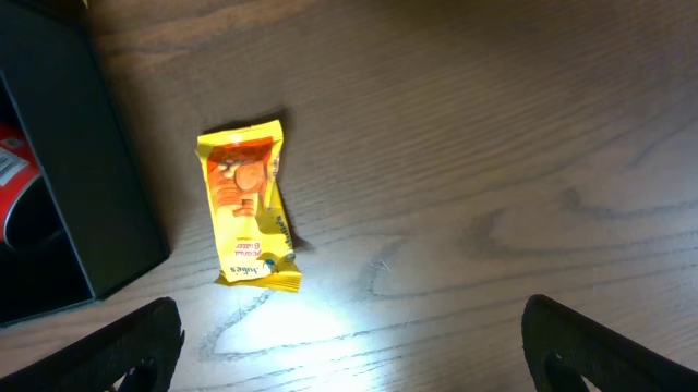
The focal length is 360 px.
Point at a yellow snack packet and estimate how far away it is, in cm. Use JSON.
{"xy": [238, 151], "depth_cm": 24.5}
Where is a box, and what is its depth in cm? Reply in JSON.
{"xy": [110, 246], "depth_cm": 21.7}
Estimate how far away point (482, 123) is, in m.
0.260
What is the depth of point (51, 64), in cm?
20.3
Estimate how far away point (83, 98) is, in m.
0.221
